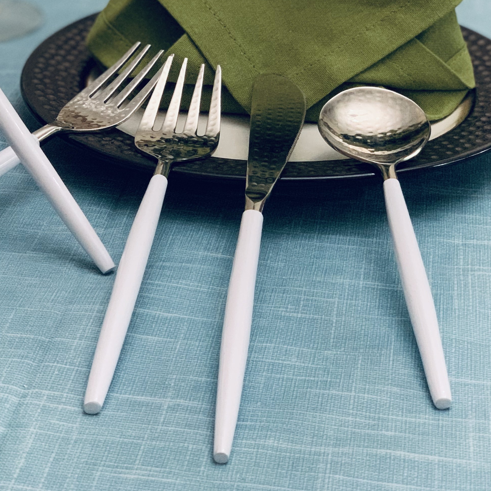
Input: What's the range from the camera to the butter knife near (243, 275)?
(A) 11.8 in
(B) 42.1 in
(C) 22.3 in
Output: (C) 22.3 in
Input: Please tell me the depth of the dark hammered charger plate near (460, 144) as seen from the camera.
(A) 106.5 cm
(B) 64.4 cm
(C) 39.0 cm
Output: (B) 64.4 cm
